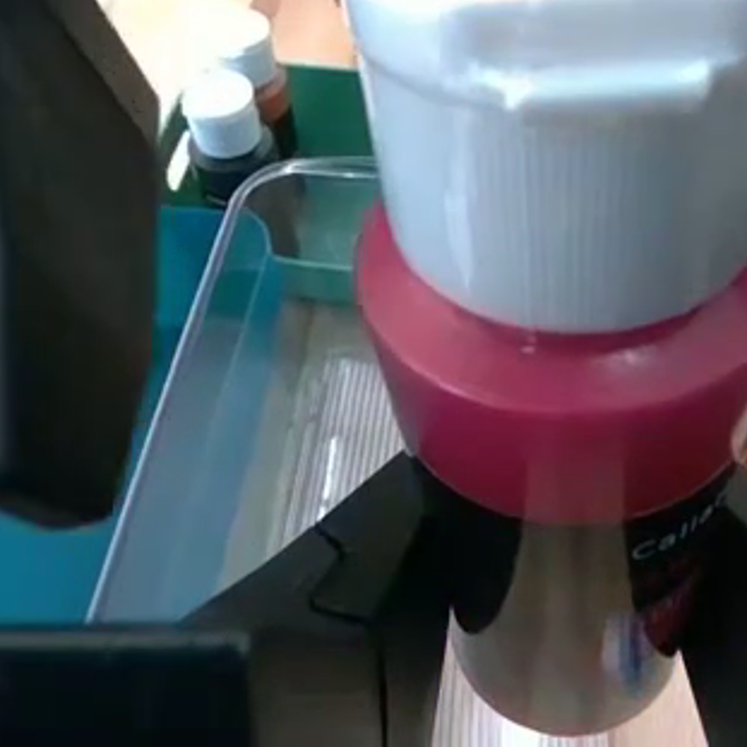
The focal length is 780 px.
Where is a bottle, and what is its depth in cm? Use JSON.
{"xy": [246, 34], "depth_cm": 31.3}
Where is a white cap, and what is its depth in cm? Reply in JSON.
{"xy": [219, 109], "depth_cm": 28.6}
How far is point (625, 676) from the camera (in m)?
0.083
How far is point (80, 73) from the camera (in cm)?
7.9
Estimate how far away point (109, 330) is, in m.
0.062
